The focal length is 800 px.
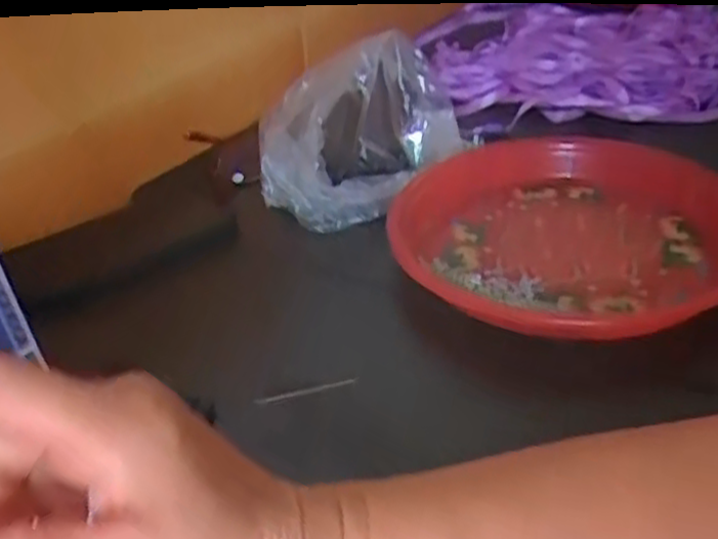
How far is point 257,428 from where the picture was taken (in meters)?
0.456

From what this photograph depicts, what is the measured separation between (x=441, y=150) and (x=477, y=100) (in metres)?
0.159

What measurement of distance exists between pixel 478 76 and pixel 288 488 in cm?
63.9

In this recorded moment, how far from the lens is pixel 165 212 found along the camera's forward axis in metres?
0.643

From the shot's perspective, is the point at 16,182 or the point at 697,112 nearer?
the point at 16,182

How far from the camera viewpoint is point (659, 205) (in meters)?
0.599

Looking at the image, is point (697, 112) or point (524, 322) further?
point (697, 112)

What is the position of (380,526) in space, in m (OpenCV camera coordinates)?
(0.007, 0.085, 0.266)

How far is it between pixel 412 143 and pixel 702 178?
0.211 meters

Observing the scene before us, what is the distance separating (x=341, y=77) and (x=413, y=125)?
6.5 centimetres

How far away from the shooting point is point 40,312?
2.195 feet

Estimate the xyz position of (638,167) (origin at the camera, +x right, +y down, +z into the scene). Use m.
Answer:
(0.204, -0.075, 0.584)

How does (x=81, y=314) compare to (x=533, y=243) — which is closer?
(x=533, y=243)

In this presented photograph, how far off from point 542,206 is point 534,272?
3.32 inches

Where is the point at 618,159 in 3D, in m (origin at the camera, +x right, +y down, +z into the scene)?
(0.194, -0.082, 0.597)

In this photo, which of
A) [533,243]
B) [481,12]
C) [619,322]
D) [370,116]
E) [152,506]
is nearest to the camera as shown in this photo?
[152,506]

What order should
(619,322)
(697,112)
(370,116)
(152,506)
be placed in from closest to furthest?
1. (152,506)
2. (619,322)
3. (370,116)
4. (697,112)

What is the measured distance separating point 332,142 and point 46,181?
23.6 centimetres

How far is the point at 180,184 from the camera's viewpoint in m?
0.639

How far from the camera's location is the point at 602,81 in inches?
27.39

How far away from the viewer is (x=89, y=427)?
8.75 inches

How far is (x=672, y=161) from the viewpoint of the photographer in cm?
56.6

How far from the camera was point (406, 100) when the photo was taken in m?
0.585
